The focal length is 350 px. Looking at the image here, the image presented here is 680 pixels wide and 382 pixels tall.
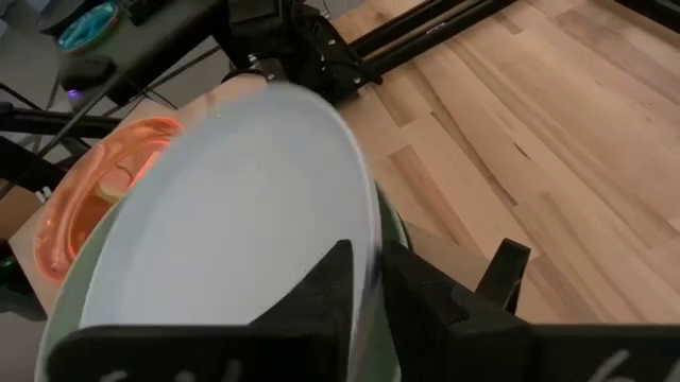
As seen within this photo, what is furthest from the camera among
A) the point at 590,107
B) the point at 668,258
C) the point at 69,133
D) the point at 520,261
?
the point at 69,133

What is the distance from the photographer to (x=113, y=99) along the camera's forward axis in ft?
2.12

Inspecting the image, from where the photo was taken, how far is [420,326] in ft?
0.24

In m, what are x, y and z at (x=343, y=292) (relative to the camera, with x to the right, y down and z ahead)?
(0.001, 0.020, 0.071)

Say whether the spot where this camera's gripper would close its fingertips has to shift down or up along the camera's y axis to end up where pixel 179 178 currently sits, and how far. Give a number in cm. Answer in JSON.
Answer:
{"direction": "up", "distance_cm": 2.7}

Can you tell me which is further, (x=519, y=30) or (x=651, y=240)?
(x=519, y=30)

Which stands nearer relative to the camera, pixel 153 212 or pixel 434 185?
pixel 153 212

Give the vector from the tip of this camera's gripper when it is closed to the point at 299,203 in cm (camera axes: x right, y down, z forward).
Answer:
(-2.9, -1.4, 5.5)

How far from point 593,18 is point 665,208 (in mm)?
254

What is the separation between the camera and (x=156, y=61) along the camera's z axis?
659mm

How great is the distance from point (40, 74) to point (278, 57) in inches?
143.16

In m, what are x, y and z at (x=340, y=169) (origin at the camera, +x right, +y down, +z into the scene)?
(0.001, -0.010, 0.148)

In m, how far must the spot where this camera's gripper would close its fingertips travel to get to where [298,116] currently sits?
0.09

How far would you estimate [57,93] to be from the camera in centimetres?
261.4

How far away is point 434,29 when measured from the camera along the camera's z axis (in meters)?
0.47

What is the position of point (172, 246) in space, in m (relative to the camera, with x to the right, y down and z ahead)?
(-0.095, 0.031, 0.198)

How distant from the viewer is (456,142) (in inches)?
15.27

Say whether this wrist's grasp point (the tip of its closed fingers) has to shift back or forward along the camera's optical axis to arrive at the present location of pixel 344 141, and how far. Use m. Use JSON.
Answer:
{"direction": "forward", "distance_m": 0.040}

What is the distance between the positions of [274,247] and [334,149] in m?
0.06

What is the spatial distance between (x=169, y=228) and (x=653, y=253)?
361mm

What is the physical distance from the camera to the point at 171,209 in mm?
208

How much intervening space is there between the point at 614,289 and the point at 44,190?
0.63m

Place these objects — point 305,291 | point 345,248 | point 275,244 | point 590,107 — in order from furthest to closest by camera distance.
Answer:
point 590,107 > point 275,244 > point 345,248 > point 305,291

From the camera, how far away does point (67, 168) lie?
1.439ft

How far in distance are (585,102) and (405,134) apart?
190mm

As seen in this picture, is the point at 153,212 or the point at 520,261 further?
the point at 153,212

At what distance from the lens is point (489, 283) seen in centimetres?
13.8
